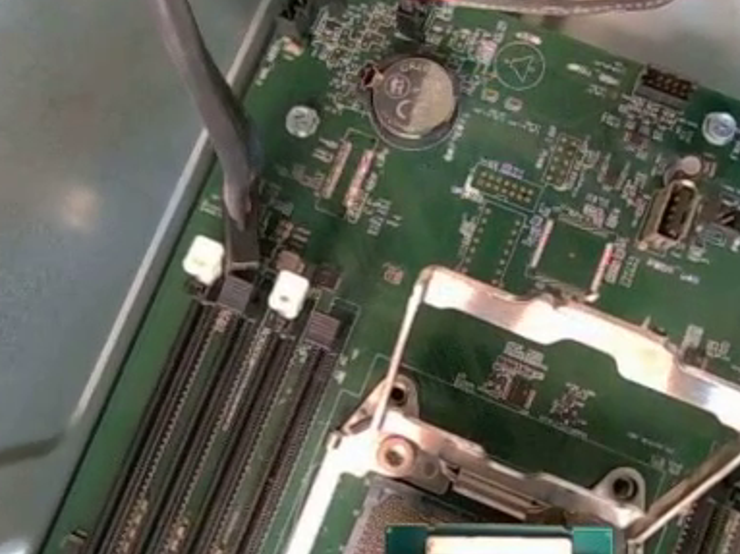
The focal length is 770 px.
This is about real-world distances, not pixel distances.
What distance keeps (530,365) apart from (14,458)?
11.2 centimetres

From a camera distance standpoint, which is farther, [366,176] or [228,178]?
[366,176]

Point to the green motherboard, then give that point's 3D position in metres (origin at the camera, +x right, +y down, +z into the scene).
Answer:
(596, 172), at (0.054, -0.025, 0.182)

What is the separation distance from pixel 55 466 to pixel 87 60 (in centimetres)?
9.5

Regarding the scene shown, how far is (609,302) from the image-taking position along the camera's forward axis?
7.00 inches

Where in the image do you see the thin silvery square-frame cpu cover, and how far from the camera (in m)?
(569,321), 0.122 m

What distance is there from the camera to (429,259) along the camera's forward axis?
18.3 cm

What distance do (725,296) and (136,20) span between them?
14.0 centimetres

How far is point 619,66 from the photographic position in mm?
184

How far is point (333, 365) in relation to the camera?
17.9 centimetres

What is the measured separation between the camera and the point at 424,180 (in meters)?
0.185

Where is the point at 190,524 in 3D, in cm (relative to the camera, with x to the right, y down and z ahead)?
(-4.1, 5.7, 18.0)

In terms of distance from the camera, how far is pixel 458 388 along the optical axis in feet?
0.586

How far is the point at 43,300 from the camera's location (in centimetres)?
14.5

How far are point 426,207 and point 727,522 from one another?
3.85 inches

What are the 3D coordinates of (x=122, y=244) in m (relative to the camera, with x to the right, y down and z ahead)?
(-0.053, -0.007, 0.167)

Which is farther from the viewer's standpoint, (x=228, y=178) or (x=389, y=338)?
(x=389, y=338)

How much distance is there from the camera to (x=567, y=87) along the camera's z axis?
0.184m
